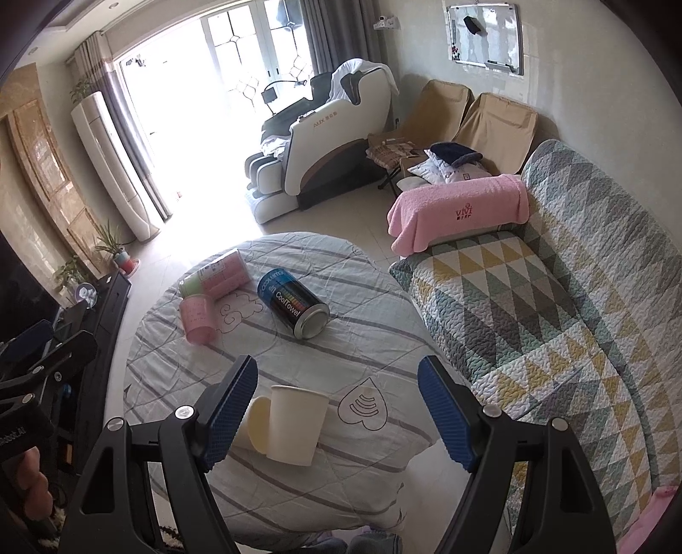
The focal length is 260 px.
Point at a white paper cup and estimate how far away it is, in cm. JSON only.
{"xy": [297, 410], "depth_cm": 26.8}
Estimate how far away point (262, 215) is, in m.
1.852
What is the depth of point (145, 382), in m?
0.372
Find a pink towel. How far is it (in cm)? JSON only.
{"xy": [425, 214], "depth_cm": 83.2}
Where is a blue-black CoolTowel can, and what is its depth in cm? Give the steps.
Pixel: (282, 293)
Opposite edges: (261, 279), (322, 330)
Span in the image = √((322 - 261)² + (330 - 279)²) = 80 px
Physical span ≈ 12.4 cm
Depth = focal length × physical span / span in the image = 260 × 12.4 / 80 = 40.3 cm
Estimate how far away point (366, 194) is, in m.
1.986
